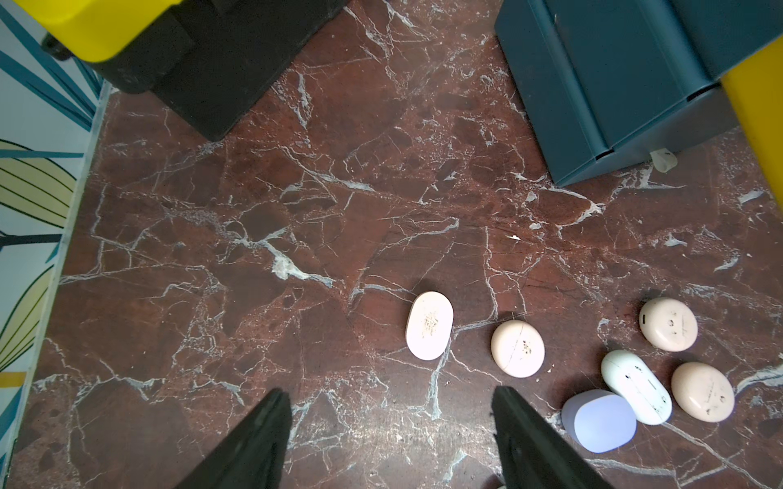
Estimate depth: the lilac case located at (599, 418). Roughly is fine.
The depth is 25 centimetres.

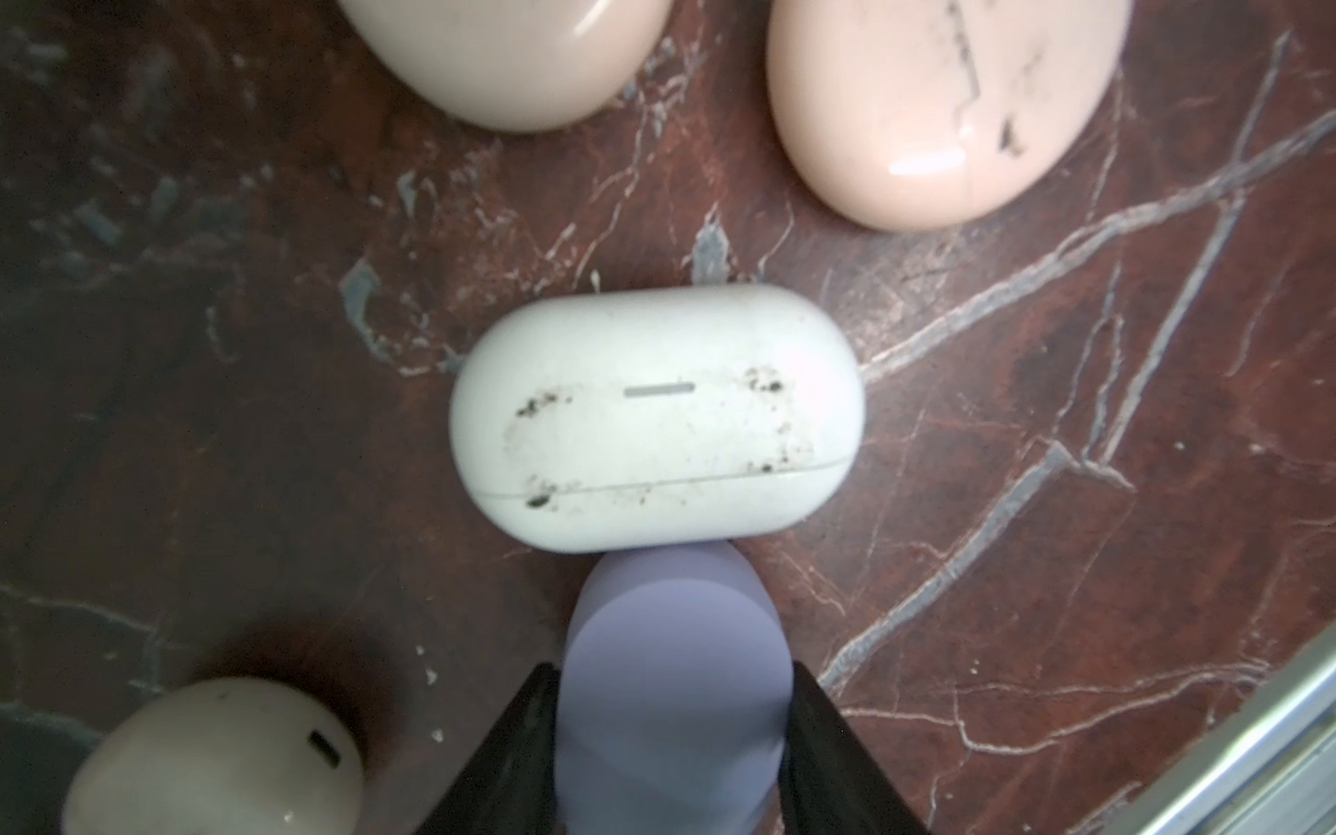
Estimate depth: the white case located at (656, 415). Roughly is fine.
The depth is 7 centimetres.

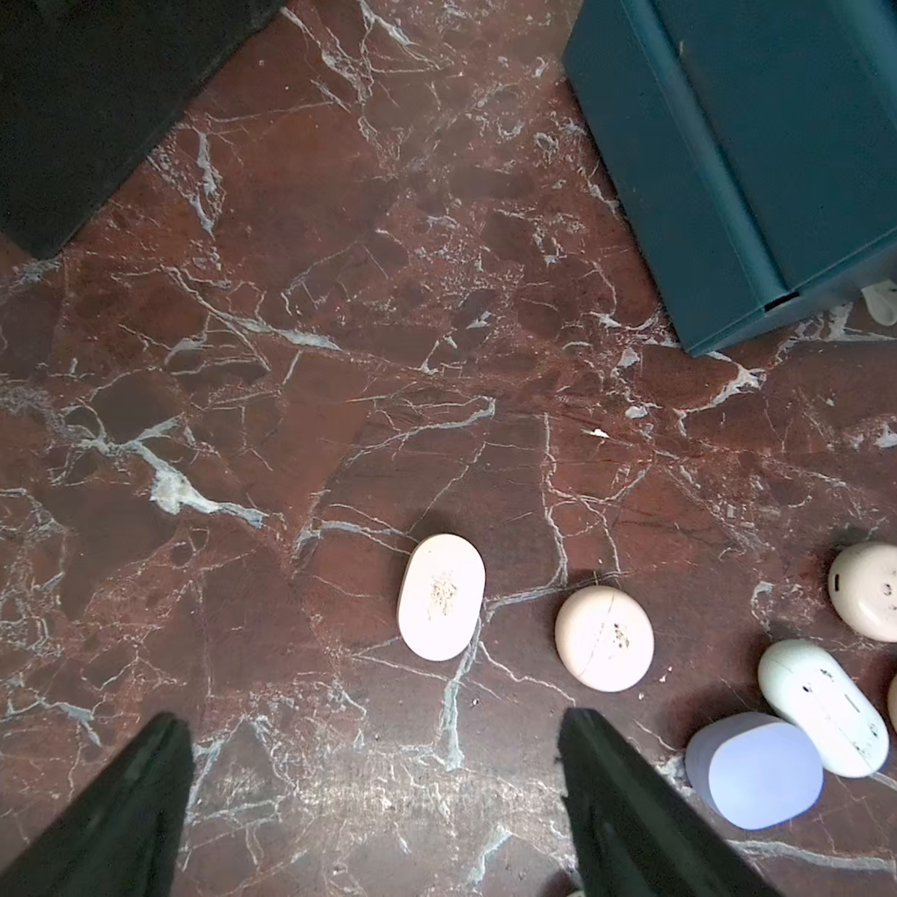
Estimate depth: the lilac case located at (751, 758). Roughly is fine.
The depth is 25 centimetres.

